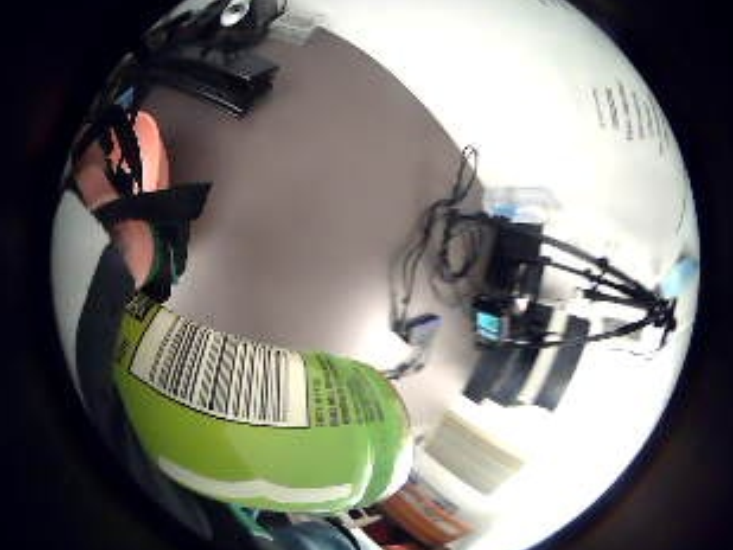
Query: How far is the surface at column 428, row 335 from the surface at column 402, row 288? Round it. Answer in a sentence.
Result: As the crow flies, the surface at column 428, row 335 to the surface at column 402, row 288 is 12 cm.
Query: Is it the surface at column 323, row 124 or the surface at column 402, row 288 that's farther from the camera? Answer in a sentence.
Result: Of the surface at column 323, row 124 and the surface at column 402, row 288, the more remote from the camera is the surface at column 402, row 288.
Query: Compute the norm of the vector from the surface at column 311, row 321 to the surface at column 501, row 126. Round it. Answer in a sentence.
Result: The actual distance between the surface at column 311, row 321 and the surface at column 501, row 126 is close to 48 cm.
Query: What's the depth of the surface at column 437, row 321 in this frame? Round it. Answer in a sentence.
Result: In this image, the depth of the surface at column 437, row 321 is roughly 35 cm.
Query: The surface at column 311, row 321 or the surface at column 231, row 186, farther from camera? Answer in a sentence.
Result: Measured from the camera, the farther of the surface at column 311, row 321 and the surface at column 231, row 186 is the surface at column 311, row 321.
Query: Distance of the surface at column 428, row 335 from the lens? Round it. Answer in a sentence.
Result: The picture puts the surface at column 428, row 335 at a depth of 34 cm.
Query: Tell me how far it is between the surface at column 437, row 321 and the surface at column 323, row 124. Round it. Answer in a sentence.
Result: Taking depth into account, the surface at column 437, row 321 and the surface at column 323, row 124 are 39 cm apart.
Query: Work out how far the surface at column 501, row 126 is from the camera's viewpoint. Round it. Answer in a sentence.
Result: Judging by eye, the surface at column 501, row 126 is 21 cm from the camera.
